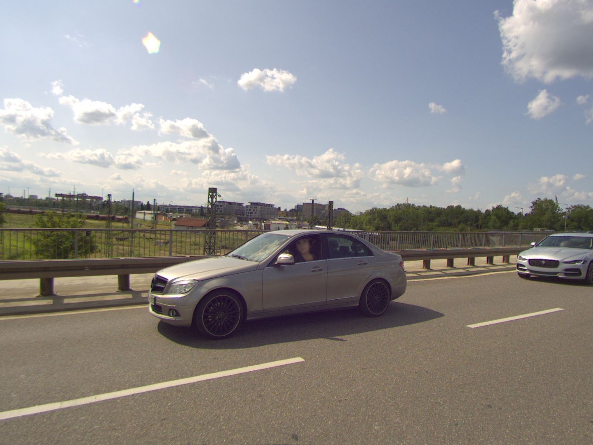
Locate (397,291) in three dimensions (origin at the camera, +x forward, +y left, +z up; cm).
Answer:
(650, -178, -117)

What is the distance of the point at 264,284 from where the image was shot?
5099mm

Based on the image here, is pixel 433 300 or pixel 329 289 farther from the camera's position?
pixel 433 300

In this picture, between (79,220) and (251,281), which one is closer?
(251,281)

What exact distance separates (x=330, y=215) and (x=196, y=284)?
32301 mm

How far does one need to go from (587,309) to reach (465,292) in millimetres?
2153

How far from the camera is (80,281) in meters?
7.72

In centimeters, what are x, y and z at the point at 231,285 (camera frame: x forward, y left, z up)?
(485, 88, -82)

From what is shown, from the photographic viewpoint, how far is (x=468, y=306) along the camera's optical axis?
275 inches

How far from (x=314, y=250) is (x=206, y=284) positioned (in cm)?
193

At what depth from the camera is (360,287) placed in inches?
237

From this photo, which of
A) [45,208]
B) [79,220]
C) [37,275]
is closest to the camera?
[37,275]

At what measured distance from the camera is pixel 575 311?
672 cm

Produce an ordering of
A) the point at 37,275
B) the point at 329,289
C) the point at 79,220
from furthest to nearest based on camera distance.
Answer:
the point at 79,220
the point at 37,275
the point at 329,289

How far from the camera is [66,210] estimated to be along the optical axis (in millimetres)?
21819

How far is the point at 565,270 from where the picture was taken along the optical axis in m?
10.6

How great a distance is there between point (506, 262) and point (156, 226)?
42.2 feet

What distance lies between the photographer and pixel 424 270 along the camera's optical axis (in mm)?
11563

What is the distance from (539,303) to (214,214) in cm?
1741

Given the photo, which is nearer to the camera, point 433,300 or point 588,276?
point 433,300

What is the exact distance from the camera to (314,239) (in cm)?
615

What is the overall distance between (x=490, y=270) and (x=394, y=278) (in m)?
7.65

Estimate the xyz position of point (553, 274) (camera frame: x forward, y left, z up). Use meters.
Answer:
(11.72, -8.03, -1.56)
